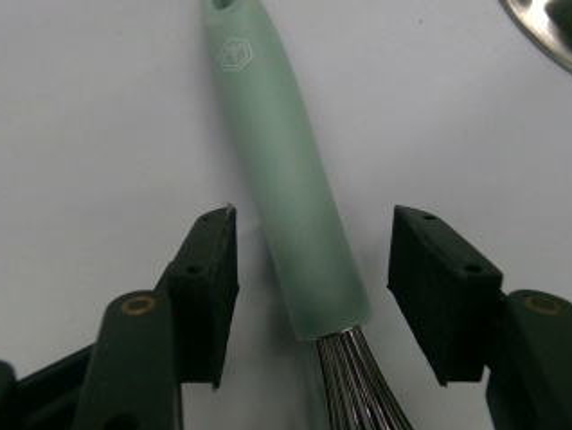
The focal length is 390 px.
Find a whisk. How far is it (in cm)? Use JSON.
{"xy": [263, 107], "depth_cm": 10.9}
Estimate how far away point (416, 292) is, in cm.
8.4
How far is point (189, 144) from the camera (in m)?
0.131
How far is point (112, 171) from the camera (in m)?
0.128
